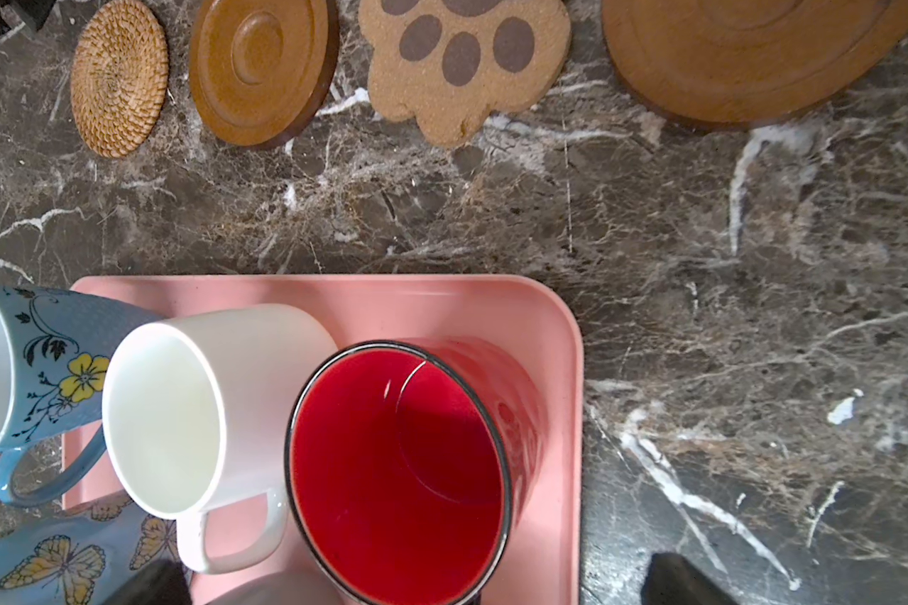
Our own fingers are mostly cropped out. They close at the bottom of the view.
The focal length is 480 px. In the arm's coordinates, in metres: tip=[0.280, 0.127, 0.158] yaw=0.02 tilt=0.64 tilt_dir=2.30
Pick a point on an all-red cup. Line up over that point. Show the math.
All-red cup: at (414, 436)
Where the gripper would land: (496, 486)
Gap right in the picture ≈ -0.063 m
Gap up in the picture ≈ -0.008 m (measured parallel to the ground, though from here the point appears above the landing spot)
Picture right, in the arm's axes = (cos(yaw), sin(yaw)) = (cos(0.02), sin(0.02)) = (1.000, 0.020)
Picture up, in the arm's axes = (-sin(yaw), cos(yaw)) = (-0.020, 1.000)
Move = gap right × picture right + gap up × picture up = -0.063 × (1.000, 0.020) + (-0.008) × (-0.020, 1.000) = (-0.063, -0.009) m
Target = tip + move = (0.280, 0.127) + (-0.063, -0.009) = (0.217, 0.118) m
Length of the move = √((-0.063)² + (-0.009)²) = 0.064 m
Lined up to begin with (within 0.02 m)? 0.064 ≥ 0.02, so no
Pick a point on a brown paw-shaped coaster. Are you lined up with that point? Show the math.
Brown paw-shaped coaster: at (462, 8)
Where the gripper would land: (496, 486)
Gap right in the picture ≈ -0.038 m
Gap up in the picture ≈ 0.193 m
Picture right, in the arm's axes = (cos(yaw), sin(yaw)) = (cos(0.02), sin(0.02)) = (1.000, 0.020)
Picture up, in the arm's axes = (-sin(yaw), cos(yaw)) = (-0.020, 1.000)
Move = gap right × picture right + gap up × picture up = -0.038 × (1.000, 0.020) + 0.193 × (-0.020, 1.000) = (-0.042, 0.192) m
Target = tip + move = (0.280, 0.127) + (-0.042, 0.192) = (0.238, 0.319) m
Length of the move = √((-0.042)² + 0.192²) = 0.197 m
Lined up (within 0.02 m)? 0.197 ≥ 0.02, so no
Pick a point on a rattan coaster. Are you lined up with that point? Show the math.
Rattan coaster: at (121, 50)
Where the gripper would land: (496, 486)
Gap right in the picture ≈ -0.300 m
Gap up in the picture ≈ 0.230 m
Picture right, in the arm's axes = (cos(yaw), sin(yaw)) = (cos(0.02), sin(0.02)) = (1.000, 0.020)
Picture up, in the arm's axes = (-sin(yaw), cos(yaw)) = (-0.020, 1.000)
Move = gap right × picture right + gap up × picture up = -0.300 × (1.000, 0.020) + 0.230 × (-0.020, 1.000) = (-0.305, 0.224) m
Target = tip + move = (0.280, 0.127) + (-0.305, 0.224) = (-0.025, 0.351) m
Length of the move = √((-0.305)² + 0.224²) = 0.378 m
Lined up (within 0.02 m)? 0.378 ≥ 0.02, so no
